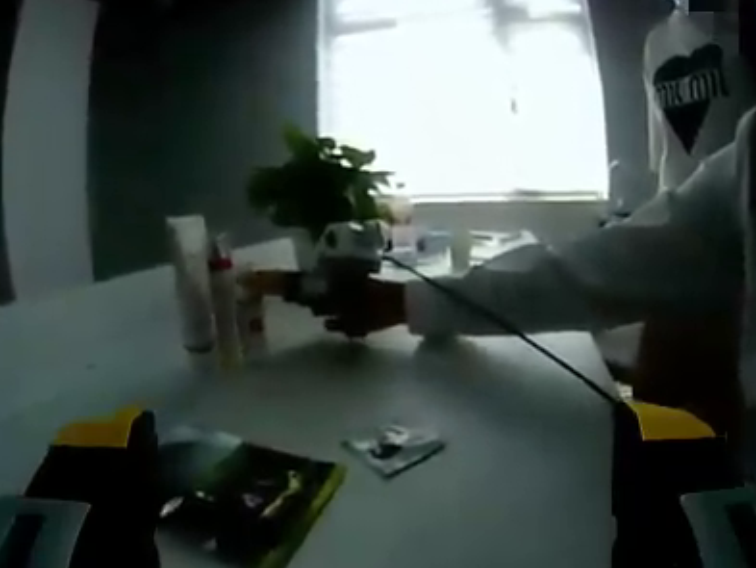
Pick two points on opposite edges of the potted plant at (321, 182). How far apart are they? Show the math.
True size ≈ 28.3 cm
Edge pixels: (274, 221), (361, 150)
Size in pixels = √((361 − 274)² + (221 − 150)²) = 112 px
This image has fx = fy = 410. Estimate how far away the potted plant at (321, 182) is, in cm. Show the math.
Depth = focal length × true size / size in pixels = 410 × 28.3 / 112 = 103.6 cm
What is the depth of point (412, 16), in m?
2.293
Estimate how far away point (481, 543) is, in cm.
18.2
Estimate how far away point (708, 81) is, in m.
0.408
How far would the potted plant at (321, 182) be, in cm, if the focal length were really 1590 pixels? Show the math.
Depth = focal length × true size / size in pixels = 1590 × 28.3 / 112 = 401.8 cm
